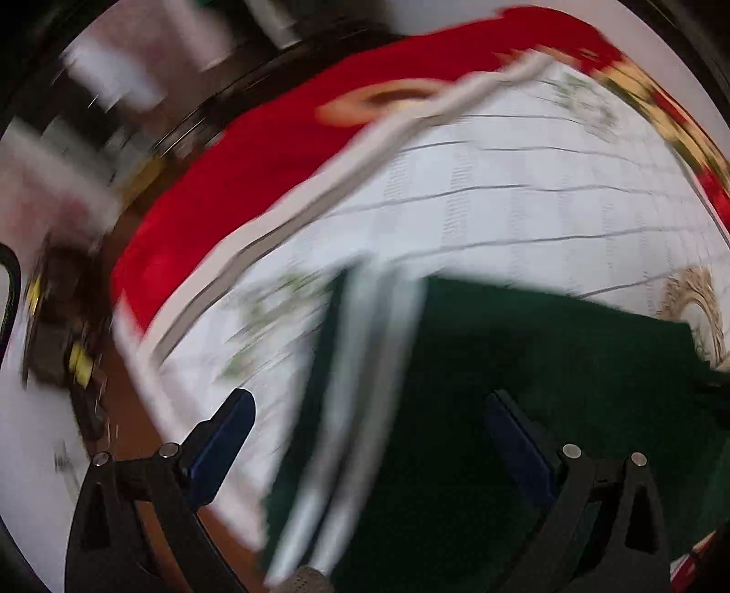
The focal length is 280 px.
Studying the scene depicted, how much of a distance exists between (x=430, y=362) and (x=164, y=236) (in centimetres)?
32.9

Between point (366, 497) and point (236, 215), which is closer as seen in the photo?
point (366, 497)

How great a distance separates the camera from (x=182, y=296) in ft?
0.77

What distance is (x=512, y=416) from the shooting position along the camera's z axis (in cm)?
8.4

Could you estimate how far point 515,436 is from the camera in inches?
3.07

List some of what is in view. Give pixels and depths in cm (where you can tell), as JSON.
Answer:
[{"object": "brown floor", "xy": [123, 411]}, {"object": "red blanket", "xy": [256, 174], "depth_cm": 26.2}, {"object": "dark green garment", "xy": [525, 365], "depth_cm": 17.8}, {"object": "white quilted bedcover", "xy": [479, 183], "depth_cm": 21.9}]

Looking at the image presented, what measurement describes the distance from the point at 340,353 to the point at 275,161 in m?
0.22

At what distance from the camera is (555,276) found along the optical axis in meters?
0.20

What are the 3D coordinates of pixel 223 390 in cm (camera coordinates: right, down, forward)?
(-12.2, 7.0, 21.2)

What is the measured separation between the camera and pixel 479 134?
23.5 cm

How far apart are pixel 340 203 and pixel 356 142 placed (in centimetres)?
8.3

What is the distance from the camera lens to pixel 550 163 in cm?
22.1

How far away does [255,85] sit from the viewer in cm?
99.8

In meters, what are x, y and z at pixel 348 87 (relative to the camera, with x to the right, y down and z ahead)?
(-0.021, -0.296, 0.286)

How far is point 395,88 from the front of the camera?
271mm

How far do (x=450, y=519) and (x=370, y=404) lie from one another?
0.360 feet

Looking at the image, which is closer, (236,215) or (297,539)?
(297,539)
